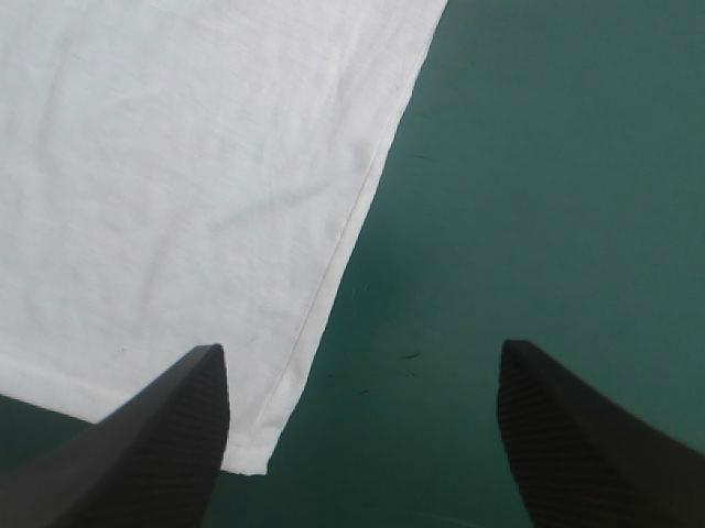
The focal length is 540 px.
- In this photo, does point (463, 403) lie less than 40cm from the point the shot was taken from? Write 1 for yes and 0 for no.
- 1
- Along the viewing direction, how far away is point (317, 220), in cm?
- Roughly 27.8cm from the viewpoint.
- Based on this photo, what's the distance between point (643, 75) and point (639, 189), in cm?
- Roughly 5.9cm in a straight line.
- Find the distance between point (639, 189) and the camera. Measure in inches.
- It's 11.3in away.
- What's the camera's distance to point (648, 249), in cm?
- Roughly 29.0cm.
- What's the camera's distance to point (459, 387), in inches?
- Around 11.4in.
